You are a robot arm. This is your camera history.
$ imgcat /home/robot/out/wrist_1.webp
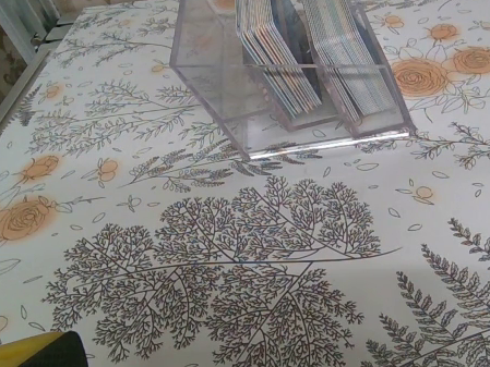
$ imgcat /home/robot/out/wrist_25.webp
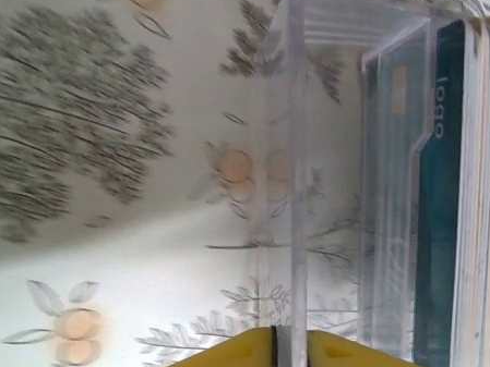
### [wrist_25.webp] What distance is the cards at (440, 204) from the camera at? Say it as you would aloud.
eleven centimetres

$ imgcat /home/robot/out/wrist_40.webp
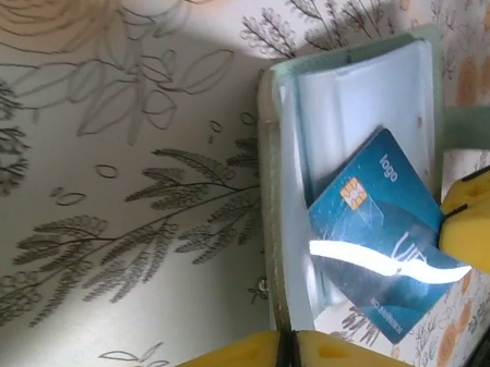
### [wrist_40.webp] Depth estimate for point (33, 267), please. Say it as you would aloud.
nine centimetres

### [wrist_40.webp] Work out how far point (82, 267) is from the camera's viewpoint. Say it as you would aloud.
ten centimetres

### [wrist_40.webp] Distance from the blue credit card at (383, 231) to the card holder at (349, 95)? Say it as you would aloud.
five centimetres

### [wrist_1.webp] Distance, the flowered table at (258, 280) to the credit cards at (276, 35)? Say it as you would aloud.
eleven centimetres

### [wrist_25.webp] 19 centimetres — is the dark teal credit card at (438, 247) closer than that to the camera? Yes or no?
yes

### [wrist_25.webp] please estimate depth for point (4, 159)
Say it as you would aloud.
eleven centimetres

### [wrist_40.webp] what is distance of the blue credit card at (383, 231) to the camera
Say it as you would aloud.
sixteen centimetres

